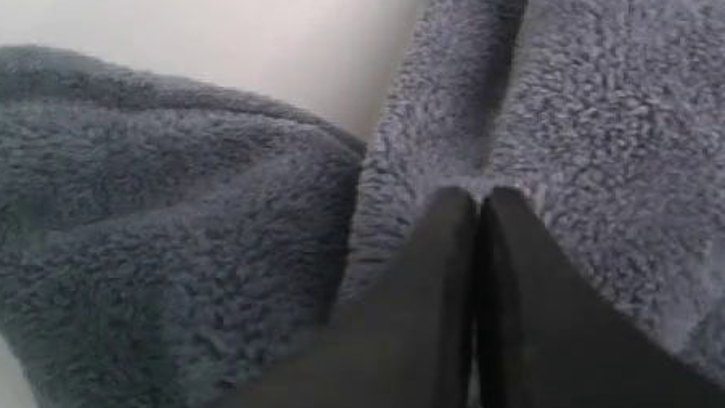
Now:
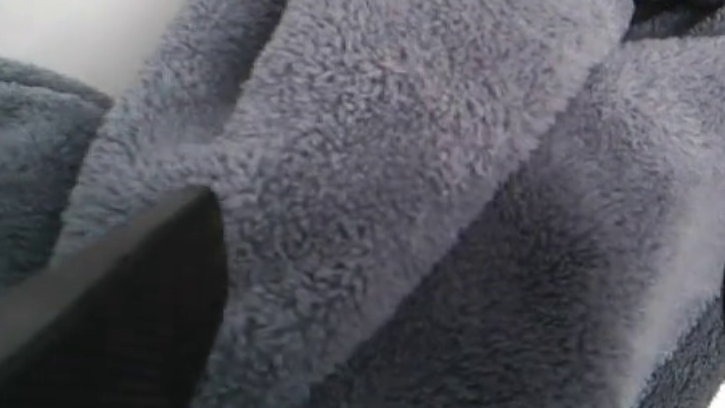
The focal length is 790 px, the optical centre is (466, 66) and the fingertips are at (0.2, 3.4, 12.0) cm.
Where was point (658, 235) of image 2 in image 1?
out of view
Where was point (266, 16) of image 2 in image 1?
[487, 50]
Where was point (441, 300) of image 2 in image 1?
[713, 336]
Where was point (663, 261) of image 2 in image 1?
out of view
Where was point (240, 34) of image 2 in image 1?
[470, 68]
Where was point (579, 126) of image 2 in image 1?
out of view
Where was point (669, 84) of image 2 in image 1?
out of view
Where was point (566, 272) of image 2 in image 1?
out of view
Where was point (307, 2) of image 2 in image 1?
[556, 40]
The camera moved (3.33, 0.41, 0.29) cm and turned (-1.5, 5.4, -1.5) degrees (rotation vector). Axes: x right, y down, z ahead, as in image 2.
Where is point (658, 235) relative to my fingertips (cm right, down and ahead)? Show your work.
Match in image 1: out of view, so can't triangulate
Depth ≈ 15.3 cm
Right of the camera = (x - centre x) * depth / focal length = (658 - 466) * 15.3 / 790 = 3.7 cm
Down from the camera = (y - centre y) * depth / focal length = (235 - 66) * 15.3 / 790 = 3.3 cm
Offset = (right, down, depth) - fingertips = (3.7, 3.3, 15.3) - (0.2, 3.4, 12.0) = (3.5, -0.1, 3.3) cm
Between the fingers? no
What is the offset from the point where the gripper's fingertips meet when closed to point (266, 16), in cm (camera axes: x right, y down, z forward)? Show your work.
Match in image 1: (487, 50)
Lens distortion: small
With the camera's turn undone = (487, 50) rotated by (1.5, -5.4, 1.5) degrees = (413, 29)
Parallax in x = 413 - 266 = 147 px
Pixels from centre = 413 - 466 = -53 px
Depth = (focal length * move right - pixels from centre * move ahead) / parallax = (790 * 3.33 - (-53) * 0.29) / 147 = (2630.7 - (-15.37)) / 147 = 2646.07 / 147 = 18.0 cm
Right of the camera = (x - centre x) * depth / focal length = (266 - 466) * 18.0 / 790 = -4.6 cm
Down from the camera = (y - centre y) * depth / focal length = (16 - 66) * 18.0 / 790 = -1.1 cm
Offset = (right, down, depth) - fingertips = (-4.6, -1.1, 18.0) - (0.2, 3.4, 12.0) = (-4.8, -4.5, 6.0) cm
Between the fingers? no
